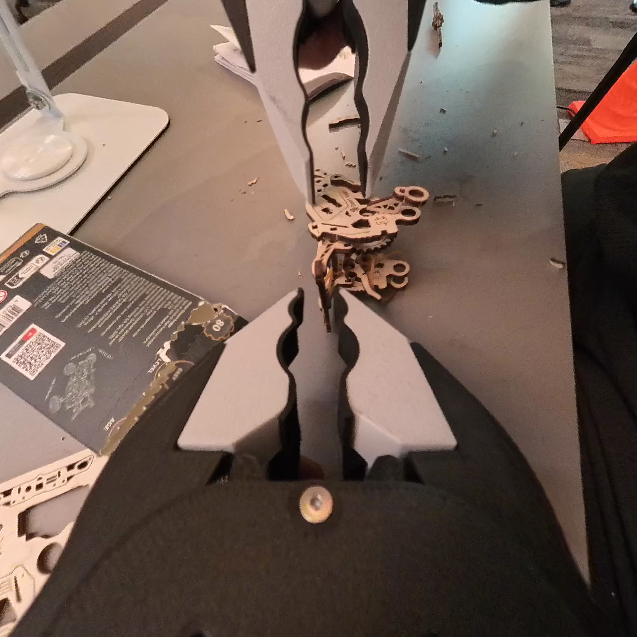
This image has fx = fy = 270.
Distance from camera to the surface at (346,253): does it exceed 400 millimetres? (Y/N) N.
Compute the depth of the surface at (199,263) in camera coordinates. About 210 millimetres.
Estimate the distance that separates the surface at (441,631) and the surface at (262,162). About 304 millimetres.
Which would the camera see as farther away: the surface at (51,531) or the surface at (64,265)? The surface at (64,265).
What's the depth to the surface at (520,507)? About 52 millimetres.
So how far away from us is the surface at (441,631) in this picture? About 36 millimetres.
